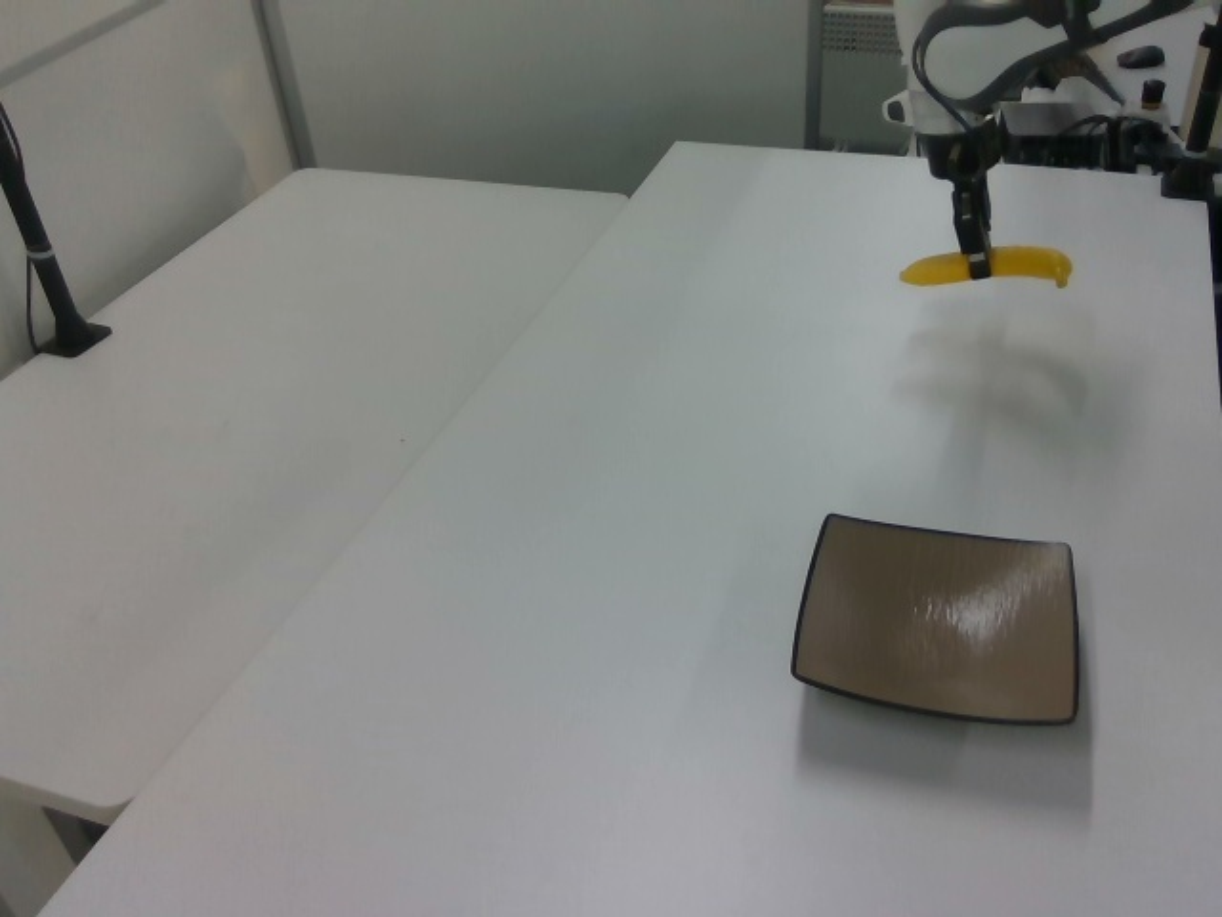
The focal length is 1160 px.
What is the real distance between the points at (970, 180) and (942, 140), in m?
0.053
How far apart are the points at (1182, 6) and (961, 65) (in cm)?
18.5
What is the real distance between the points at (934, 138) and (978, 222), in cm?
10.3
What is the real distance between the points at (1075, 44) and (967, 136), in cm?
22.4
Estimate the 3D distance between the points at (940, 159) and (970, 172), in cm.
3.5
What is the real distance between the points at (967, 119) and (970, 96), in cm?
13.0
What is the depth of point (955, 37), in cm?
105.6
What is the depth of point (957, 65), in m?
1.064
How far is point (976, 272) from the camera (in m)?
1.313
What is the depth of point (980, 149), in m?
1.229
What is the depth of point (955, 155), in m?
1.235
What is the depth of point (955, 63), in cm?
106.4
